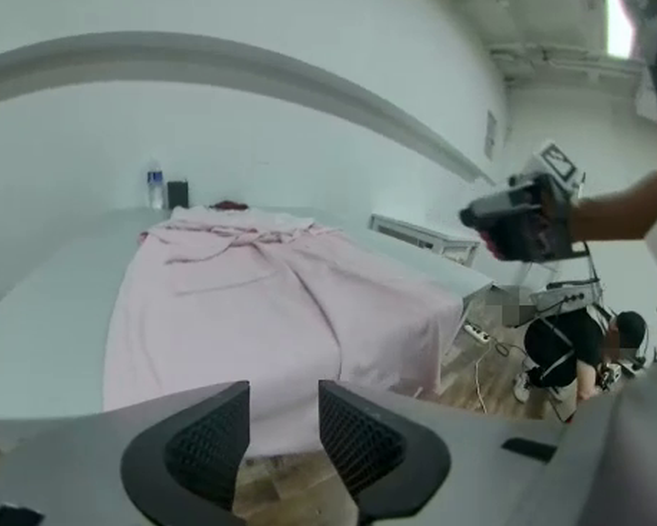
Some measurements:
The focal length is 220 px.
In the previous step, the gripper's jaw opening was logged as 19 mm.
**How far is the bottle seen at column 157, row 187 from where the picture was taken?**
It's about 70.9 cm away.

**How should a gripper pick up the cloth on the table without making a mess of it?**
Pinch it gently by an edge or corner and lift slowly so it doesn't bunch up or drag other things along.

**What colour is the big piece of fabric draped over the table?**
It is a pale pink.

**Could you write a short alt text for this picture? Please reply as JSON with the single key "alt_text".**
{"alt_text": "Wide-angle gripper view of a cloth spread over a white table, with a hand holding a dark device and a person crouching on the right."}

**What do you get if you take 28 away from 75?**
Taking 28 away from 75 leaves 47.

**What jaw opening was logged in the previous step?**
19 mm

